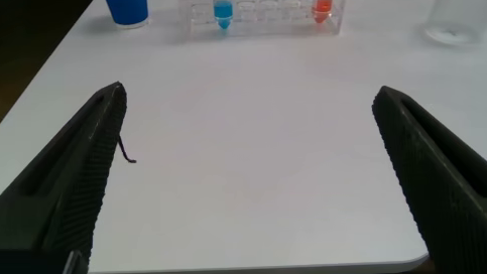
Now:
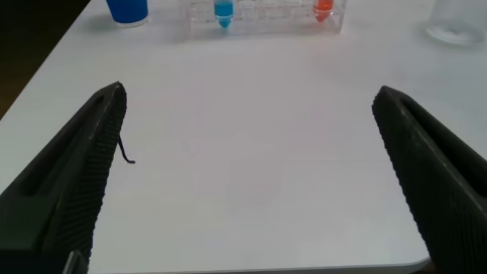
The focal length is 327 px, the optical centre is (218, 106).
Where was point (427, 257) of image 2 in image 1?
[425, 254]
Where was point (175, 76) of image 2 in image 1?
[175, 76]
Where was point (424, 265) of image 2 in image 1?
[422, 262]
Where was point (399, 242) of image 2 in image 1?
[397, 240]
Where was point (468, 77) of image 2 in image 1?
[465, 77]
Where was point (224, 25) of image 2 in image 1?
[223, 26]
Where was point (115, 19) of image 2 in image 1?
[115, 21]
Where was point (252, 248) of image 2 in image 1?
[251, 246]
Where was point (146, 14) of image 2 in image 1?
[147, 16]
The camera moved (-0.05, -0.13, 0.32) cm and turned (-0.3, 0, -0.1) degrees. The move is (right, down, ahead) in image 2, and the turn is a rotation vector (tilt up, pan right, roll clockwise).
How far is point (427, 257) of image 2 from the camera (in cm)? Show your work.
Match in image 1: (425, 254)
Lens distortion: small
Corrected for the turn = (425, 254) rotated by (0.3, 0, 0.1) degrees = (424, 252)
Parallax in y = 252 - 257 = -5 px, too small to triangulate
Depth by eye ~ 23.8 cm
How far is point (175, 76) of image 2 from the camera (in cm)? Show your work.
Match in image 1: (175, 76)
Lens distortion: small
Corrected for the turn = (175, 76) rotated by (0.3, 0, 0.1) degrees = (175, 74)
Parallax in y = 74 - 76 = -2 px, too small to triangulate
Depth by eye ~ 42.5 cm
